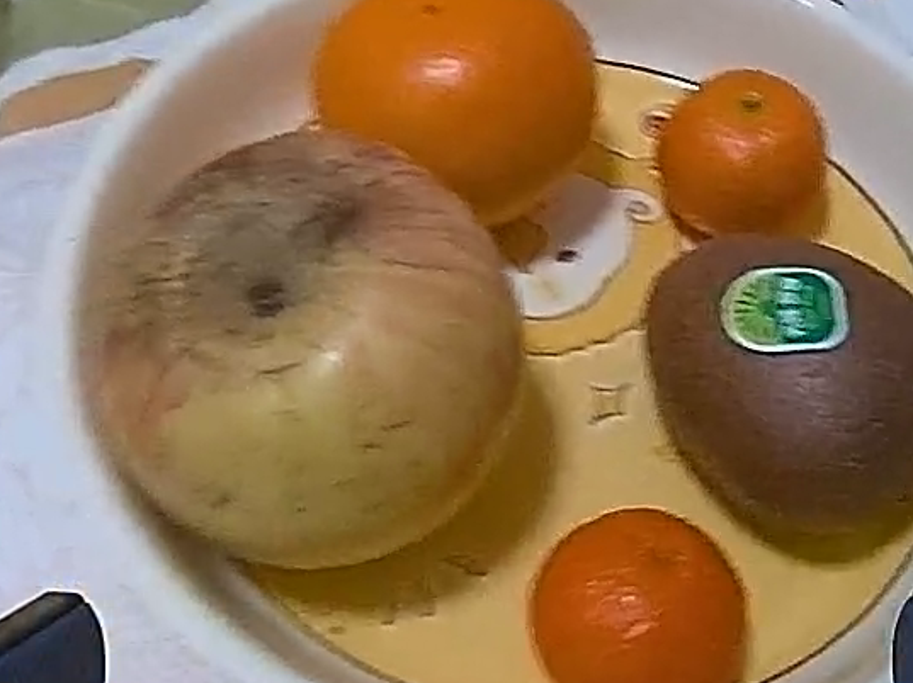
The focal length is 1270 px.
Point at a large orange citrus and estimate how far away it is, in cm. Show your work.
Position in the image: (456, 63)
Edge pixels: (351, 5), (582, 147)
Size in pixels = √((582 - 351)² + (147 - 5)²) = 271 px
True size ≈ 5.6 cm
Distance from the camera = focal length · true size / size in pixels = 1270 · 5.6 / 271 = 26.2 cm
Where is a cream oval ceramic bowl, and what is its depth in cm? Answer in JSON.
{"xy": [663, 9], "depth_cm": 29.8}
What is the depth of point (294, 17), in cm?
27.7
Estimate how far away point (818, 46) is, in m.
0.287
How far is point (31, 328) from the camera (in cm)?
26.2
